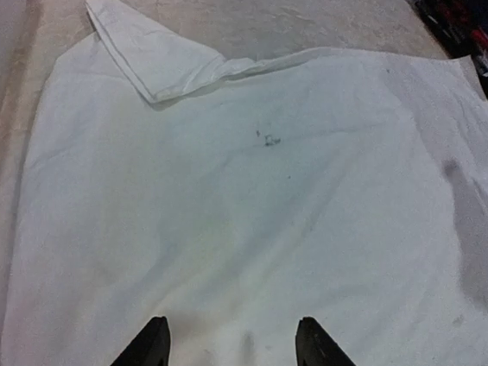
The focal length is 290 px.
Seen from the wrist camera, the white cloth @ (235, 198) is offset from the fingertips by 2 mm to the right.
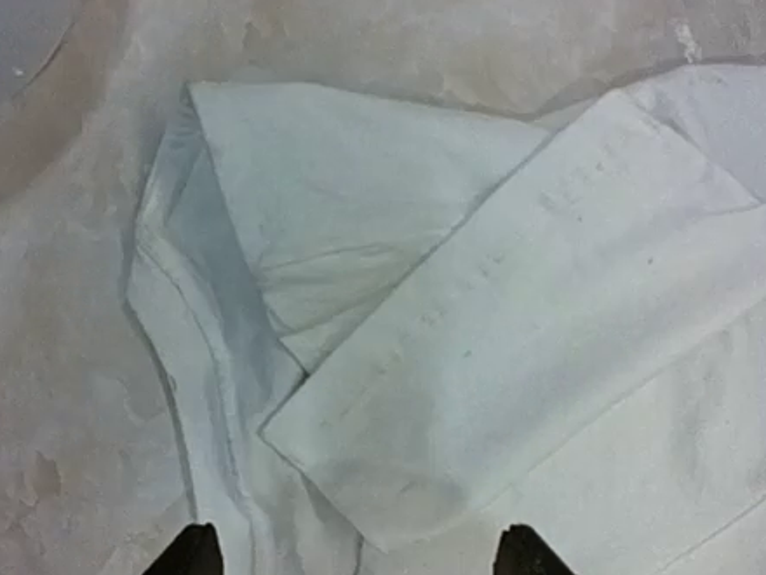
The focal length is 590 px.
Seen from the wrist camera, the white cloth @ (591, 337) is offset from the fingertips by 85 mm to the right.
